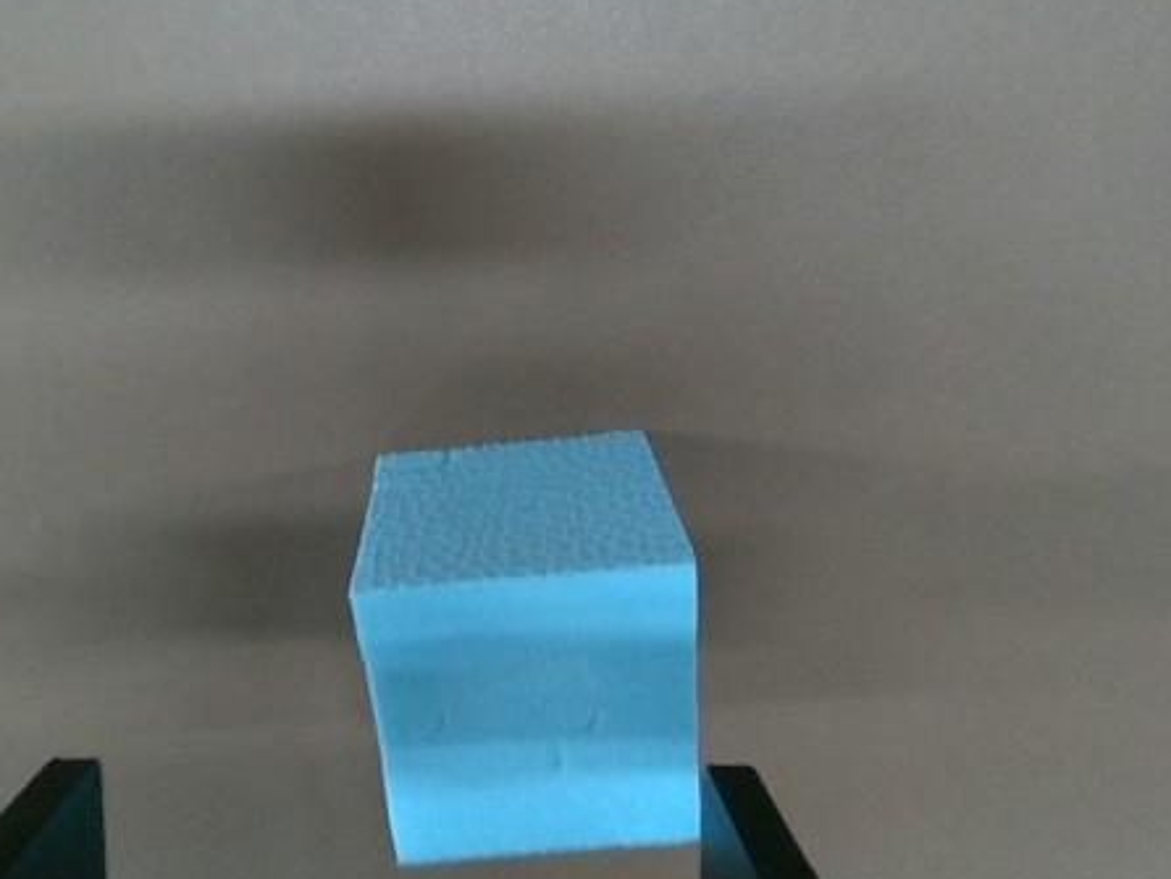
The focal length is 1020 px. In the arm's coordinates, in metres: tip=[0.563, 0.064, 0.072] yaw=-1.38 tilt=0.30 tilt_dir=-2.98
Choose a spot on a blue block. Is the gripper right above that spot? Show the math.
Blue block: pixel (534, 646)
Spot straight below the gripper: (412, 708)
Offset right in the image ≈ 0.022 m
Offset up in the image ≈ 0.012 m
Image right, in the arm's axes = (cos(yaw), sin(yaw)) = (cos(-1.38), sin(-1.38)) = (0.190, -0.982)
Image up, in the arm's axes = (-sin(yaw), cos(yaw)) = (0.982, 0.190)
Move = offset right × image right + offset up × image up = 0.022 × (0.190, -0.982) + 0.012 × (0.982, 0.190) = (0.016, -0.019) m
Target = tip + move = (0.563, 0.064) + (0.016, -0.019) = (0.579, 0.045) m
Length of the move = √(0.016² + (-0.019)²) = 0.025 m
Lined up (within 0.02 m)? 0.025 ≥ 0.02, so no
